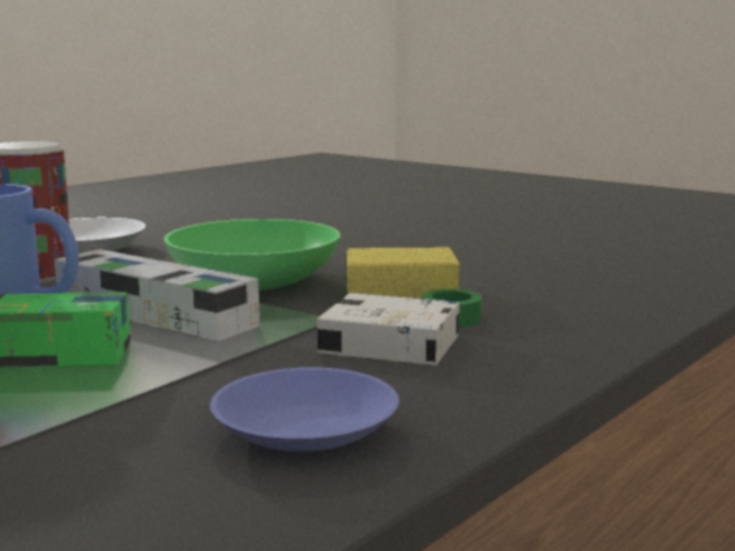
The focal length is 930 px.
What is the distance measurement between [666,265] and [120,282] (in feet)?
1.719

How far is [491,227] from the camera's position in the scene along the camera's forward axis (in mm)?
1104

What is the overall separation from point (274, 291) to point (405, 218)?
0.371 m

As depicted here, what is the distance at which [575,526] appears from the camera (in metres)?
1.907

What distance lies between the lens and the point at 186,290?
2.249ft

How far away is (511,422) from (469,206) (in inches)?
28.57

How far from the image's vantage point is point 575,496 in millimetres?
2032

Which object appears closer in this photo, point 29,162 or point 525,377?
point 525,377

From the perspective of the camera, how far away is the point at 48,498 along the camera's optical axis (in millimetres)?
453

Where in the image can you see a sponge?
[401, 270]

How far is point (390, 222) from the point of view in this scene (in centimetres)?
113.6

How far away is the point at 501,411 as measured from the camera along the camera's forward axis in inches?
21.91

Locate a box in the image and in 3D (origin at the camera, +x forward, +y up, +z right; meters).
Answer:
(1,319), at (0.618, -0.029, -0.242)

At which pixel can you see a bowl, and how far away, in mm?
(304, 408), 553 mm

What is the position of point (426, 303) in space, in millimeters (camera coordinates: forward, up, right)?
(690, -21, 44)

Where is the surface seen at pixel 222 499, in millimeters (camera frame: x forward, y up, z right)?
(452, -108, -70)

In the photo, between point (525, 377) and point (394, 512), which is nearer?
point (394, 512)

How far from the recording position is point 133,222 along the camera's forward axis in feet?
3.302

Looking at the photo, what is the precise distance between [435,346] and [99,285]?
0.930ft
